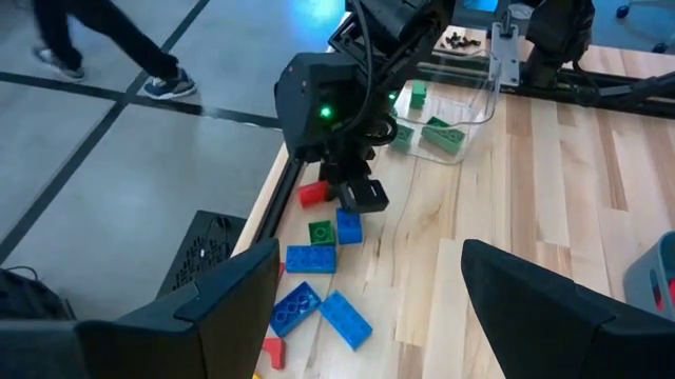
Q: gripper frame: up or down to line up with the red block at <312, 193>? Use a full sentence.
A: For pointing at the red block at <312, 193>, the required vertical shift in the gripper's own frame is down.
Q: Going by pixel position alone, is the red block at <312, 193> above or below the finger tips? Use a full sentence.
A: In the photo, the red block at <312, 193> is above the finger tips.
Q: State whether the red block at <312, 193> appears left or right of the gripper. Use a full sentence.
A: Compared with the jaws, the red block at <312, 193> is off to the left.
